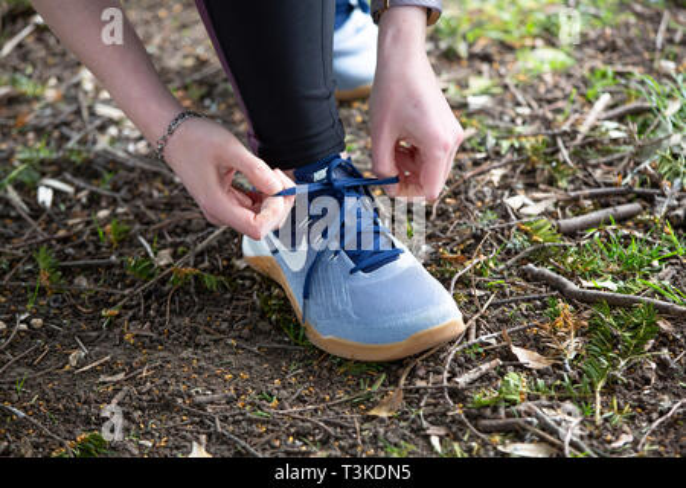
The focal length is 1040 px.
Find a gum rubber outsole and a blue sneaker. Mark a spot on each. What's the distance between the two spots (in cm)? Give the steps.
Gum rubber outsole: at (355, 346), depth ≈ 87.7 cm
Blue sneaker: at (354, 278), depth ≈ 89.1 cm
Offset in the image plane ≈ 5.8 cm
Depth offset = 89.1 − 87.7 = 1.4 cm
Straight-line distance = √(offset in the image plane² + depth offset²) = √(5.8² + 1.4²) = 6.0 cm
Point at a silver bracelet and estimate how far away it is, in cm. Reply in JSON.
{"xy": [173, 130], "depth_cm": 84.0}
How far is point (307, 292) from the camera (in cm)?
90.8
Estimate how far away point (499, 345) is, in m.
0.88
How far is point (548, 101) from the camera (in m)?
1.20
